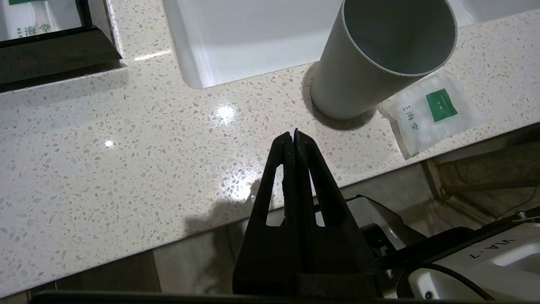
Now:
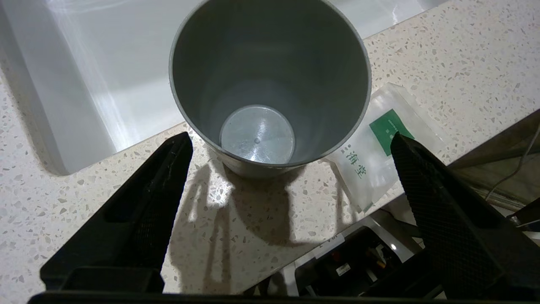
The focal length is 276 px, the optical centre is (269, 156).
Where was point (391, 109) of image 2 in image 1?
[443, 89]
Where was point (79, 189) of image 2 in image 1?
[208, 99]
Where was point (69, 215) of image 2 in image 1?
[199, 116]
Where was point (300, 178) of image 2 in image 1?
[366, 125]
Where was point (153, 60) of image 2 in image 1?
[242, 26]
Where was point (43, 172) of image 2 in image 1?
[185, 83]
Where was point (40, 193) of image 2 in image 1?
[181, 97]
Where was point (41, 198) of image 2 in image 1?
[182, 100]
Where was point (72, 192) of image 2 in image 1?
[203, 100]
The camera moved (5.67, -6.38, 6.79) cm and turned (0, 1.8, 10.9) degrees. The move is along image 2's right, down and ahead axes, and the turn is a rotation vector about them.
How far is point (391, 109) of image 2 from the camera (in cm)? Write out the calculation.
Match in image 1: (443, 89)
Lens distortion: small
With the camera's turn undone = (443, 89) rotated by (0, -1.8, -10.9) degrees = (416, 60)
Shift in y = 60 - 109 = -49 px
Pixels from centre = 60 - 156 = -96 px
Depth = (focal length * move down - pixels from centre * move ahead) / shift = (276 * (-6.38) - (-96) * 6.79) / (-49) = (-1760.88 - (-651.84)) / (-49) = -1109.04 / (-49) = 22.6 cm
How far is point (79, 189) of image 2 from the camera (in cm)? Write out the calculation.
Match in image 1: (208, 99)
Lens distortion: small
With the camera's turn undone = (208, 99) rotated by (0, -1.8, -10.9) degrees = (189, 112)
Shift in x = 189 - 79 = 110 px
Pixels from centre = 189 - 269 = -80 px
Depth = (focal length * move right - pixels from centre * move ahead) / shift = (276 * 5.67 - (-80) * 6.79) / 110 = (1564.92 - (-543.2)) / 110 = 2108.12 / 110 = 19.2 cm
